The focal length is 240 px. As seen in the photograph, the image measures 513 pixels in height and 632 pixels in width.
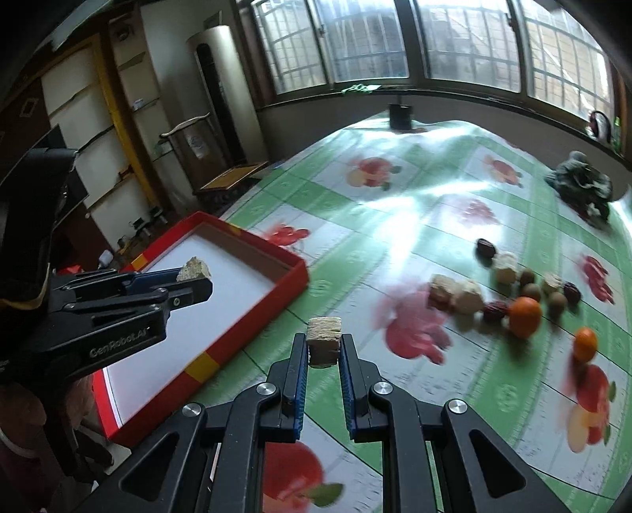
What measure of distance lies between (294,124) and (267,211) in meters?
1.625

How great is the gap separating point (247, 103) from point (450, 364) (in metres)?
2.100

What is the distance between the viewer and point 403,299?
0.217 meters

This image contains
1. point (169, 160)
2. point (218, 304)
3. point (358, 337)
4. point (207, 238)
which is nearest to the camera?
point (358, 337)

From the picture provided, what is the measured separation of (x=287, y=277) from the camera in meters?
0.219

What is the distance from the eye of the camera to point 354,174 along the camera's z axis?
0.381 meters

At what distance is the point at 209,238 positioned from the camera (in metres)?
0.349

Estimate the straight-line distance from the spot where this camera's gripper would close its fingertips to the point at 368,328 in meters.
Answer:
0.086

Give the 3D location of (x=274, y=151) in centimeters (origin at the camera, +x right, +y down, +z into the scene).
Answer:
(-37.3, -112.1, 187.2)

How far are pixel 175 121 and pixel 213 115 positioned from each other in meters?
0.333

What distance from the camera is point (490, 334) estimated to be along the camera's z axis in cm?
17.0

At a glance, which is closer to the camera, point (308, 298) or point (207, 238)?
point (308, 298)

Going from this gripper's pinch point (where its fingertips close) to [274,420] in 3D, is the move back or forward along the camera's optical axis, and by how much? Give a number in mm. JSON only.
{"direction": "back", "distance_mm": 61}

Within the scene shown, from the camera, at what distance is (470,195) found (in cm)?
31.4

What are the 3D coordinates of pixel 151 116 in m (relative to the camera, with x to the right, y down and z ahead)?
(-1.277, -1.269, 1.217)

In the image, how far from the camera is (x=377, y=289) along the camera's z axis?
0.232 m

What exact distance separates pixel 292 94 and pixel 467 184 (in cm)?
185.6

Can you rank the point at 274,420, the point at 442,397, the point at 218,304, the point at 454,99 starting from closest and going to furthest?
the point at 274,420 → the point at 442,397 → the point at 218,304 → the point at 454,99

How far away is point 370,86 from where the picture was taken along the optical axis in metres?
1.132

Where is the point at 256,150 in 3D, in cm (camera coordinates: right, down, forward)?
(-49.9, -106.6, 175.0)

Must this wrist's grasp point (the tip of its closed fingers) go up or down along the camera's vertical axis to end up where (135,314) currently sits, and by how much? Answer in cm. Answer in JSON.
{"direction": "up", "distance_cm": 2.0}

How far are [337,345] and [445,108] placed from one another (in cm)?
138.2

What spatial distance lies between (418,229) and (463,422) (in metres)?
0.266

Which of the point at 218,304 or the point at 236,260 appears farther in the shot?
the point at 236,260

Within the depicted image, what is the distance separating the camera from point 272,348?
0.686ft

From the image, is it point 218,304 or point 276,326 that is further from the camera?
point 218,304

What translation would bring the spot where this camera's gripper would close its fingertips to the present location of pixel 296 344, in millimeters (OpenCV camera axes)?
(-11, -8, -22)
